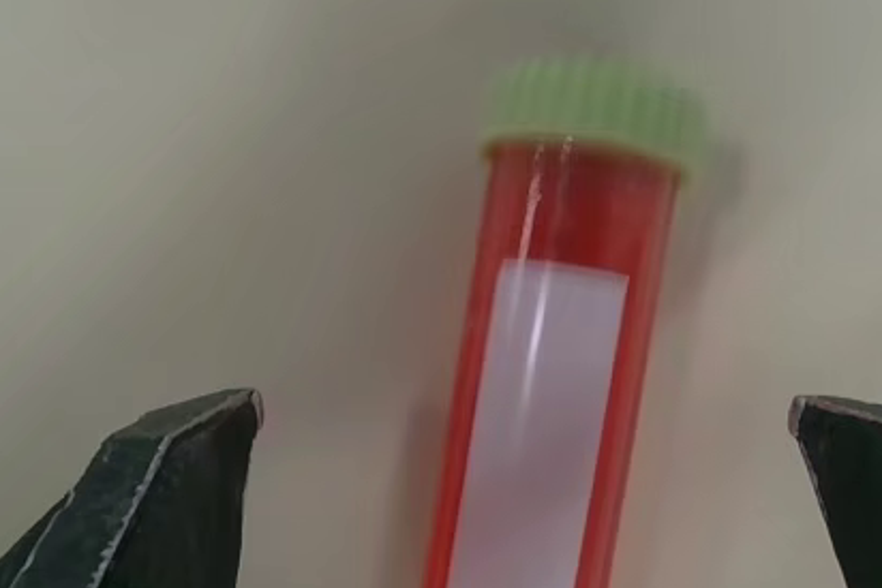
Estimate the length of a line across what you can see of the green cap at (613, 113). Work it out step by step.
Actual span ≈ 3.3 cm
Edge pixels: (494, 97), (704, 126)
Span in the image = √((704 − 494)² + (126 − 97)²) = 212 px
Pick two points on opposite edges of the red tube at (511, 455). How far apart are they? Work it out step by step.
Actual span ≈ 2.7 cm
Edge pixels: (449, 446), (626, 474)
Span in the image = √((626 − 449)² + (474 − 446)²) = 179 px
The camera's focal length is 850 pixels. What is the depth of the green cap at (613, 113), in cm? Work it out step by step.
Depth = focal length × actual span ÷ span in the image = 850 × 3.3 ÷ 212 = 13.2 cm
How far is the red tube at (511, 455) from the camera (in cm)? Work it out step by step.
Depth = focal length × actual span ÷ span in the image = 850 × 2.7 ÷ 179 = 12.8 cm
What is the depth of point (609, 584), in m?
0.144
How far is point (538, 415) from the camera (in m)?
0.124
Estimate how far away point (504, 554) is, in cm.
12.4
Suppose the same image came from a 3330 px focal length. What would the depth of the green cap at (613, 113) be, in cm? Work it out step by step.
Depth = focal length × actual span ÷ span in the image = 3330 × 3.3 ÷ 212 = 51.8 cm
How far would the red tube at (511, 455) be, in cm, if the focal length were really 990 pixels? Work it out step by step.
Depth = focal length × actual span ÷ span in the image = 990 × 2.7 ÷ 179 = 14.9 cm
